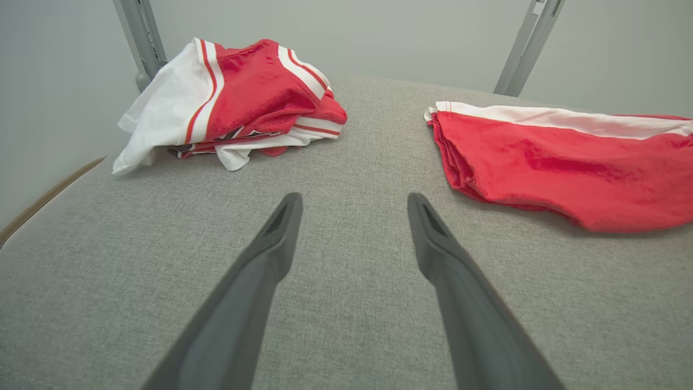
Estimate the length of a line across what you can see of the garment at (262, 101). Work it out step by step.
Real span ~ 19.5 cm
Endpoints: (131, 107), (333, 99)
Span in the image = sqrt((333 - 131)**2 + (107 - 99)**2) = 202 px
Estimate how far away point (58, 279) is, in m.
0.17
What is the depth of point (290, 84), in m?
0.22
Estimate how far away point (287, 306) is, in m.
0.16
